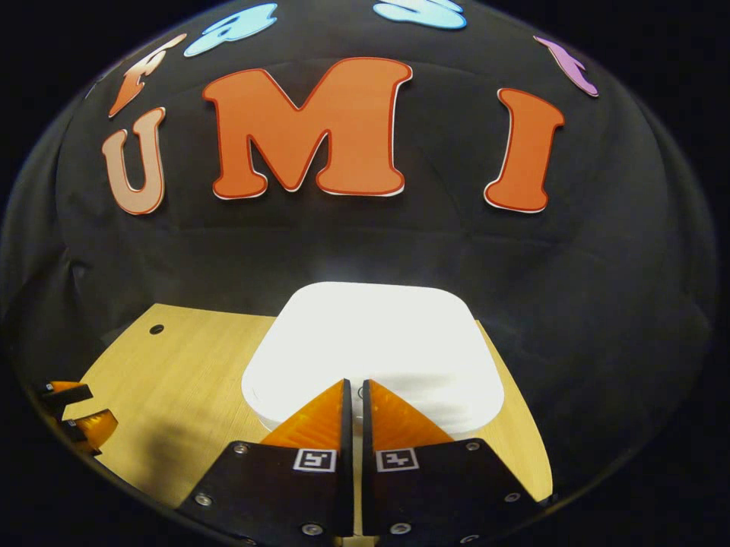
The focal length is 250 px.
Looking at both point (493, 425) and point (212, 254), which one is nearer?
point (493, 425)

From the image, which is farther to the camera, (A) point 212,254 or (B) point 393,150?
(A) point 212,254

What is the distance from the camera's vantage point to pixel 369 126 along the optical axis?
1.028ft

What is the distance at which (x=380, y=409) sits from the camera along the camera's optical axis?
0.335 feet

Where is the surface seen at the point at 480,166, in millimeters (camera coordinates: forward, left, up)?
(351, -205, 212)

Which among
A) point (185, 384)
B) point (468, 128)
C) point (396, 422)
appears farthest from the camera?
point (185, 384)

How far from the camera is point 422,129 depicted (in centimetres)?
31.8

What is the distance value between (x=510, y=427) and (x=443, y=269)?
0.420m

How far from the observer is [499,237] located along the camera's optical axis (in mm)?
445

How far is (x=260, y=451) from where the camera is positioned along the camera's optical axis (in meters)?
0.056

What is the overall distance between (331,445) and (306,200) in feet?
1.374

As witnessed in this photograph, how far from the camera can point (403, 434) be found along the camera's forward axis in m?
0.079

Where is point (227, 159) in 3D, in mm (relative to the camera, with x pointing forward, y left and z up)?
(341, 243, 237)

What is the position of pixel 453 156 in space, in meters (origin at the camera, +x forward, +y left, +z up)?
(0.346, -0.151, 0.223)

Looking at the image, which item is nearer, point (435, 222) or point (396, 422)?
point (396, 422)

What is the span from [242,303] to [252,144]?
48.7cm

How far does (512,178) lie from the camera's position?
1.165 feet

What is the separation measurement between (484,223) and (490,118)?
236 millimetres

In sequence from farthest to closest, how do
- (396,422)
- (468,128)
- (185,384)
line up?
(185,384), (468,128), (396,422)

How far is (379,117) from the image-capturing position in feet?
0.991

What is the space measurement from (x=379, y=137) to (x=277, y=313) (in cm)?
56.2

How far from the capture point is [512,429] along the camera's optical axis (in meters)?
0.313
